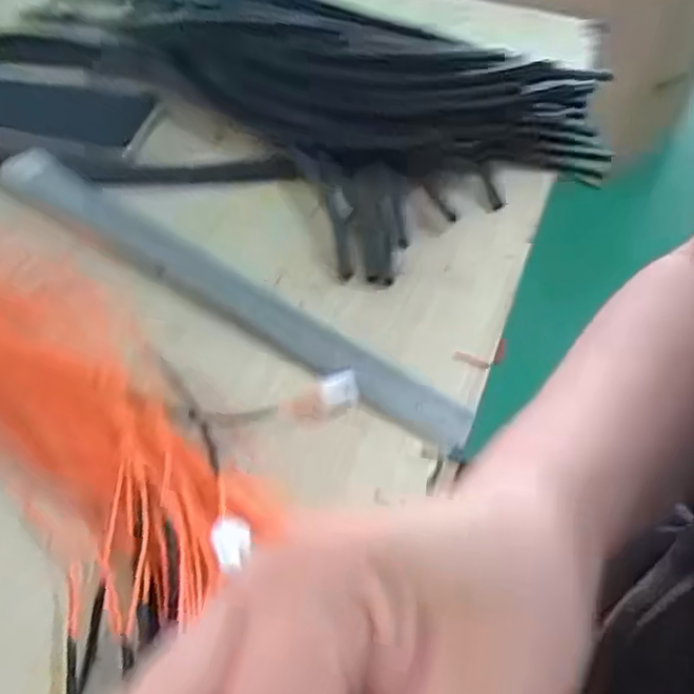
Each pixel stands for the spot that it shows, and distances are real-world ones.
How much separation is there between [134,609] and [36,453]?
84 mm

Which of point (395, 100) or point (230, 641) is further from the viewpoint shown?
point (395, 100)

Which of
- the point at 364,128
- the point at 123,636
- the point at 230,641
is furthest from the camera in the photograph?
the point at 364,128

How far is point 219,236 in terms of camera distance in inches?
15.56

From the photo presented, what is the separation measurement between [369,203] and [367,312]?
8.3 centimetres

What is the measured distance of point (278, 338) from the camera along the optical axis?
1.154 ft

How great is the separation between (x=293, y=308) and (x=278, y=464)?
0.319 ft

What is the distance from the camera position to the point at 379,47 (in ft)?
1.432

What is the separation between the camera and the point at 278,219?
0.404m

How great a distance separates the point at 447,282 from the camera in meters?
0.380

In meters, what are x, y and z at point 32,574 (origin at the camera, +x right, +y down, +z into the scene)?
(-0.125, 0.090, 0.266)

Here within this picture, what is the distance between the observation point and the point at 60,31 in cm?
54.9

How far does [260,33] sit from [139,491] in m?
0.316

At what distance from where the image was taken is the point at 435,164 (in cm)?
42.4

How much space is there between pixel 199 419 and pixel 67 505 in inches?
2.51

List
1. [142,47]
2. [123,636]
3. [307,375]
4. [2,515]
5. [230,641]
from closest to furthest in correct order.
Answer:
1. [230,641]
2. [123,636]
3. [2,515]
4. [307,375]
5. [142,47]

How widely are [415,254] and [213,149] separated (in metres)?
0.160

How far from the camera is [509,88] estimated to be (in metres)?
0.427

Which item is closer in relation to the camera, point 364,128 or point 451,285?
point 451,285

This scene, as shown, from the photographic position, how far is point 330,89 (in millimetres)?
436

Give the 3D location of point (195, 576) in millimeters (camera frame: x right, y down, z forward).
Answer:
(-56, 84, 248)

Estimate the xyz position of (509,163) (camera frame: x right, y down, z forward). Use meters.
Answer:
(0.104, -0.118, 0.441)

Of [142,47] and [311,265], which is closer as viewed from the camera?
[311,265]
